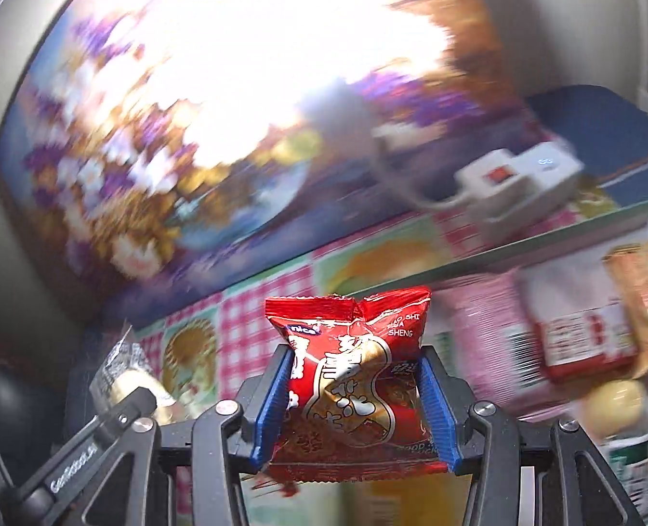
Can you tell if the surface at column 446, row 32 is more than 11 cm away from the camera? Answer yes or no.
yes

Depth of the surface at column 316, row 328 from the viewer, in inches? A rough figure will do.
approx. 4 in

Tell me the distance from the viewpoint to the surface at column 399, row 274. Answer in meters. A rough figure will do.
approx. 0.24 m

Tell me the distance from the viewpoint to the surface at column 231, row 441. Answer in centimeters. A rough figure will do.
approx. 7 cm

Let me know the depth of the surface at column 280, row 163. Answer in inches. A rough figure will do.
approx. 10 in

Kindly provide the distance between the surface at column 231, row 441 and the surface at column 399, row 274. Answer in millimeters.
approx. 200 mm

